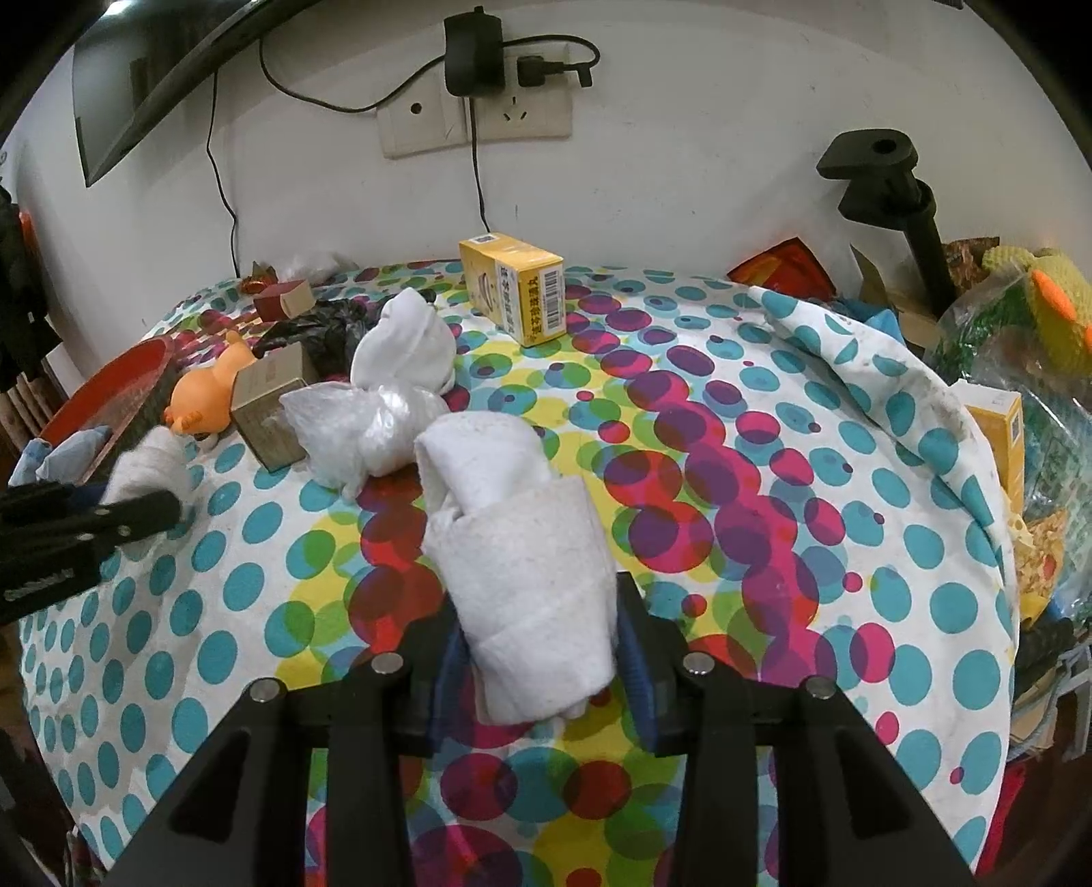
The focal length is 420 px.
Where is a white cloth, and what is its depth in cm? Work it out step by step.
Position in the image: (513, 534)
Endpoints: (446, 587), (603, 533)
Apparent span = sqrt((603 - 446)**2 + (587 - 533)**2) = 166 px
Physical span ~ 4.0 cm
Distance from the camera = focal length * physical span / apparent span = 420 * 4.0 / 166 = 10.1 cm
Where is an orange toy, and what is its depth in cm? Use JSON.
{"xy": [198, 408], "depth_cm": 18.7}
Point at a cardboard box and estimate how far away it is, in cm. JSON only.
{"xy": [513, 282], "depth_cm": 21.3}
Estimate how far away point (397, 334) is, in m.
0.18
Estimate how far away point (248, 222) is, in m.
0.36
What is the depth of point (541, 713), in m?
0.09
